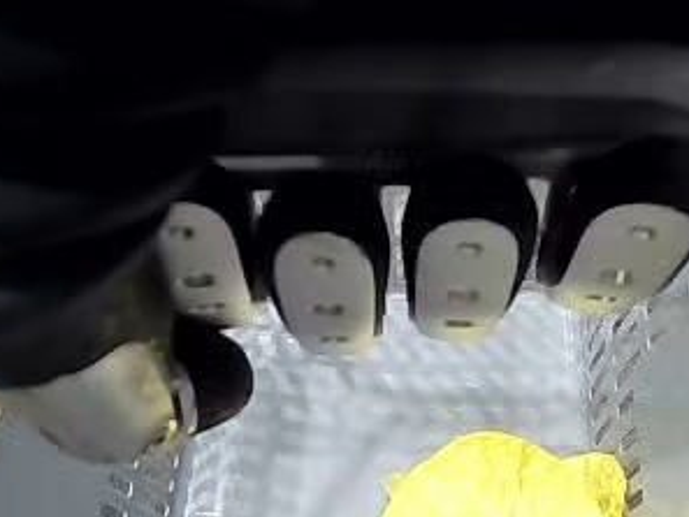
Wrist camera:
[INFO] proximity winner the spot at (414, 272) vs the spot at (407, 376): The spot at (414, 272)
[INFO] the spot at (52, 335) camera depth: 69 mm
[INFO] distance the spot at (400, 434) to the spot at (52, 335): 288 mm
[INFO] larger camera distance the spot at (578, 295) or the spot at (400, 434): The spot at (400, 434)
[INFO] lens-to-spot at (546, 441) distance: 329 mm
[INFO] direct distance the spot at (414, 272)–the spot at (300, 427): 272 mm
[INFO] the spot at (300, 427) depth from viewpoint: 346 mm
